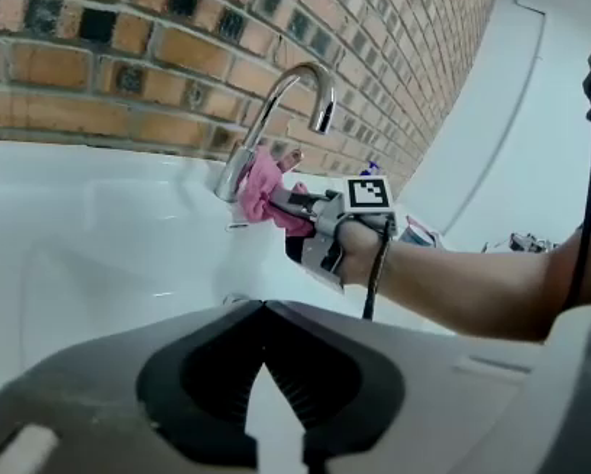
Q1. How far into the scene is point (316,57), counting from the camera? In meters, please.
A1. 0.343 m

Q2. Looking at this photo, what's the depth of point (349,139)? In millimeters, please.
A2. 615 mm

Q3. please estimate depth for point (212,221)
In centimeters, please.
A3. 33.6 cm

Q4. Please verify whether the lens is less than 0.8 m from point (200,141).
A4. yes

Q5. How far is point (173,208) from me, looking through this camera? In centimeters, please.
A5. 29.6 cm

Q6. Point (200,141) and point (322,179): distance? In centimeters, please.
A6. 41.1 cm

